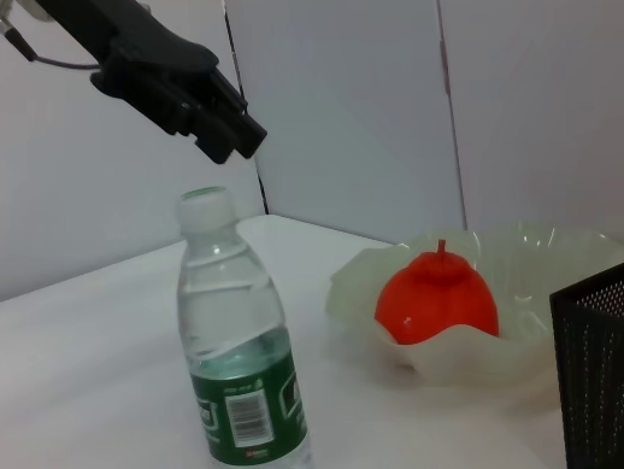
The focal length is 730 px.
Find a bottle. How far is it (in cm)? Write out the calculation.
Location: (241, 369)
Opposite edges: (185, 356), (288, 334)
Size in the image = sqrt((288 - 185)^2 + (356 - 334)^2) = 105 px
Actual size ≈ 5.7 cm
Depth = focal length * actual size / size in the image = 730 * 5.7 / 105 = 39.6 cm
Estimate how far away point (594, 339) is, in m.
0.33
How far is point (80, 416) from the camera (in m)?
0.57
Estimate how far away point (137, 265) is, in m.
0.93
